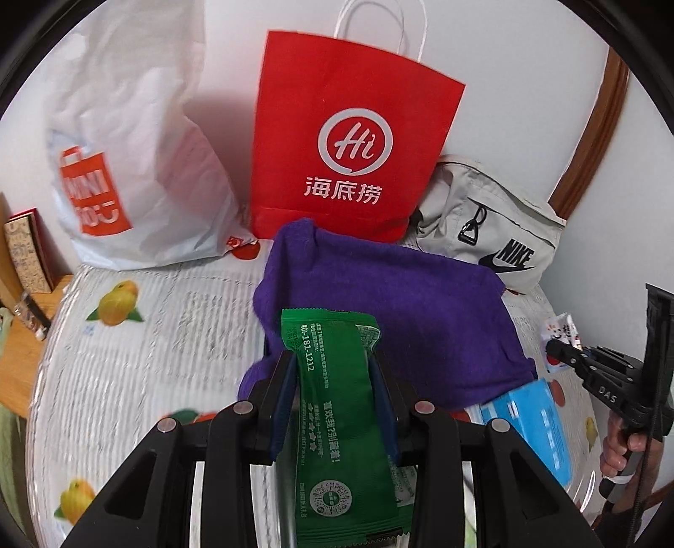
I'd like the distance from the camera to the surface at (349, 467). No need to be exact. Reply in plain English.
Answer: 79 mm.
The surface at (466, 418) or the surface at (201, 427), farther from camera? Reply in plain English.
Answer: The surface at (466, 418) lies farther out.
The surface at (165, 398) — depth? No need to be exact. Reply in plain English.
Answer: Looks like 189 mm.
